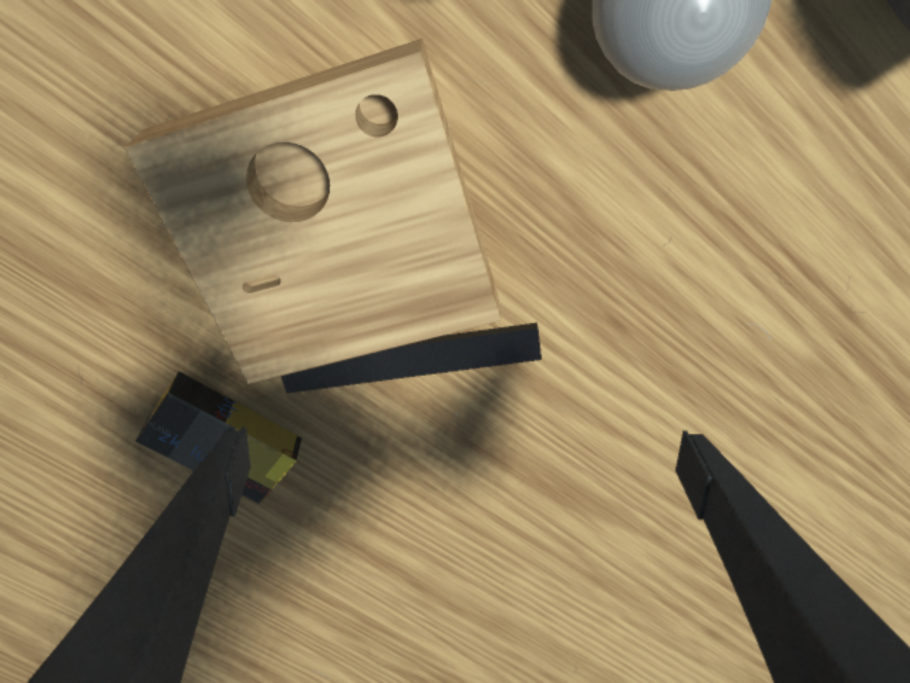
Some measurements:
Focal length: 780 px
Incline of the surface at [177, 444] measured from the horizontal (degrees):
0 degrees
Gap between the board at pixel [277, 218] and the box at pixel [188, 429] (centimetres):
2.3 cm
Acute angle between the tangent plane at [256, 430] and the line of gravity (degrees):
1 degree
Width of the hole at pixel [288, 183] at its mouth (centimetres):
2.5 cm
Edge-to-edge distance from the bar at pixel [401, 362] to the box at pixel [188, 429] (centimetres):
1.7 cm
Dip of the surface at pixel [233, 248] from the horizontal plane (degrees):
0 degrees
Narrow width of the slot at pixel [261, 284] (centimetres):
0.4 cm
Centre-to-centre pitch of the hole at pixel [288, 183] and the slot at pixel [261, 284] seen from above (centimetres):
3.6 cm
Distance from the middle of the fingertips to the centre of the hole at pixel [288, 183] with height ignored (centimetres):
5.7 cm
